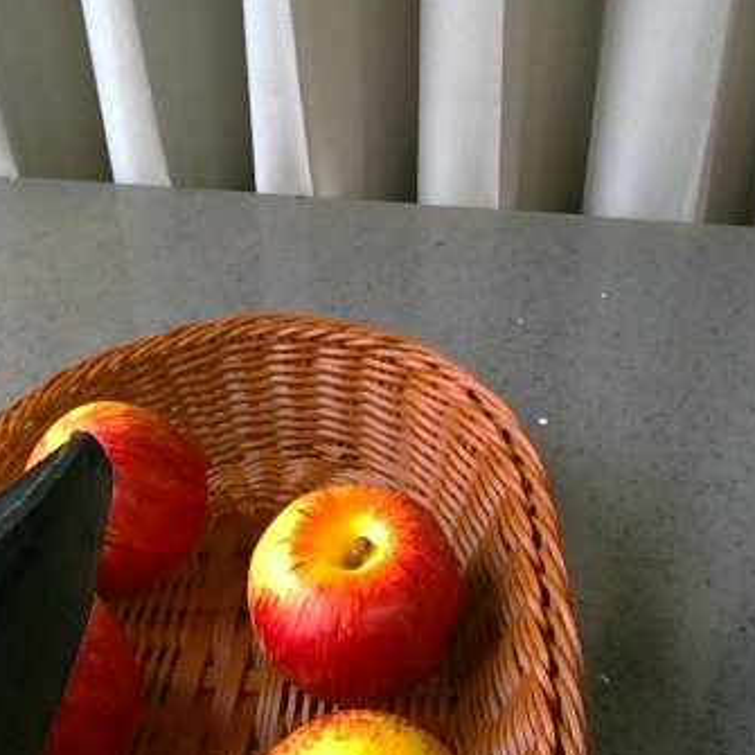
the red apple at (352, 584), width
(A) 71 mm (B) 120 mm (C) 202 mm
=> (A)
